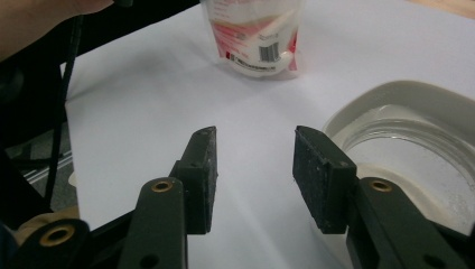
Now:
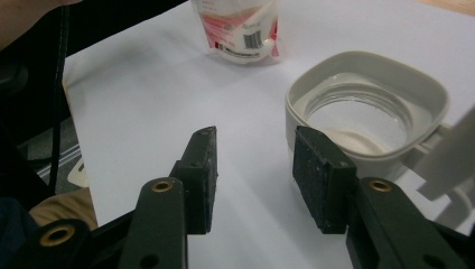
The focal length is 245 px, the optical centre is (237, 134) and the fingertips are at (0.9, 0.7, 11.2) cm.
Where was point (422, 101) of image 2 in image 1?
out of view
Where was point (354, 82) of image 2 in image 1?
[404, 118]
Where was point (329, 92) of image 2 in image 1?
[371, 127]
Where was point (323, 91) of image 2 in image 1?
[363, 126]
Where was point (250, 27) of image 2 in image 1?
[267, 38]
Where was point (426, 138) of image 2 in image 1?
out of view
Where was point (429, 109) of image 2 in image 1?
out of view
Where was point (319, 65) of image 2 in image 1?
[362, 96]
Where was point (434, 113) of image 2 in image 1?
out of view
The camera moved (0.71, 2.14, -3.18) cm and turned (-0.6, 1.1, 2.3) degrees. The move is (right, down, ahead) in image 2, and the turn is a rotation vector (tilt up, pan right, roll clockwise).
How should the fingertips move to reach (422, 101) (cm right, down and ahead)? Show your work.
In image 1: out of view, so can't triangulate
Depth by eye ≈ 13.7 cm
Right of the camera ≈ 10.5 cm
Down from the camera ≈ -1.9 cm
From the fingertips = (right, down, depth) - fingertips = (10.5, -1.9, 13.7) - (0.9, 0.7, 11.2) = (9.6, -2.6, 2.5) cm
If I closed now, would that point be between the fingertips? no
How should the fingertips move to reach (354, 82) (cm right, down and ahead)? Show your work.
In image 1: (404, 118)
Lens distortion: small
Without the rotation = (404, 118) rotated by (0.6, -1.1, -2.3) degrees = (397, 109)
Shift in x = 397 - 354 = 43 px
Pixels from centre = 397 - 237 = 160 px
Depth = (focal length · move right - pixels from centre · move ahead) / shift = (245 · 0.71 - 160 · (-3.18)) / 43 = (173.95 - (-508.8)) / 43 = 682.75 / 43 = 15.9 cm
Right of the camera = (x - centre x) · depth / focal length = (354 - 237) · 15.9 / 245 = 7.6 cm
Down from the camera = (y - centre y) · depth / focal length = (82 - 134) · 15.9 / 245 = -3.4 cm
From the fingertips = (right, down, depth) - fingertips = (7.6, -3.4, 15.9) - (0.9, 0.7, 11.2) = (6.7, -4.1, 4.7) cm
If I closed now, would that point be between the fingertips? no
